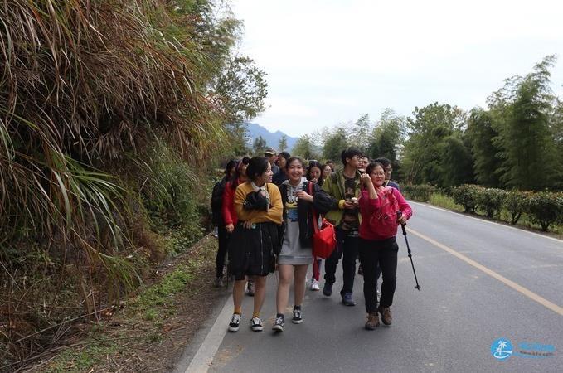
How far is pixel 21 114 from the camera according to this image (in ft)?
10.5

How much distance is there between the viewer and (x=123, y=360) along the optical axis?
3.77 m

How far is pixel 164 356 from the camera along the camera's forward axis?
392 cm

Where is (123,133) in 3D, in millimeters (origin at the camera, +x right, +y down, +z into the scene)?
(-1499, -501, 4434)

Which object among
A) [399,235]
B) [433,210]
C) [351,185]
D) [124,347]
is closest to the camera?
[124,347]

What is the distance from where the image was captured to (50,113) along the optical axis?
3480 millimetres

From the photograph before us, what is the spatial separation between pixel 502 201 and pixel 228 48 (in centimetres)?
1067

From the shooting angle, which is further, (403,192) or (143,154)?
(403,192)

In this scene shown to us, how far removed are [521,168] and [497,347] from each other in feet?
67.3

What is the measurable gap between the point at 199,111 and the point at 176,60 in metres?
0.59

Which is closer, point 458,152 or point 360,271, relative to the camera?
point 360,271

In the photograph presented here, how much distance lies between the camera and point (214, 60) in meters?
6.33

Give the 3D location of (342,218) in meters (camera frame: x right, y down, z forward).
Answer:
(0.71, 0.38, 5.50)

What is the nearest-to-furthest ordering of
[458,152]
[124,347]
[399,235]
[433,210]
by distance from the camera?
[124,347] < [399,235] < [433,210] < [458,152]

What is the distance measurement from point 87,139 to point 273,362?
8.18 feet

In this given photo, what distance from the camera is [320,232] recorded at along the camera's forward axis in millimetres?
4637

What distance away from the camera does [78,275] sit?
350cm

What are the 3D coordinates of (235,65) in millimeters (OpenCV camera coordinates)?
(-1794, -4660, 18000)

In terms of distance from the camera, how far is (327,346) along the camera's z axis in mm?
4176

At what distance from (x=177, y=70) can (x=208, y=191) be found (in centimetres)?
694

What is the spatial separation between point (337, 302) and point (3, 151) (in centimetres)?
396

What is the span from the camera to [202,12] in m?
11.5
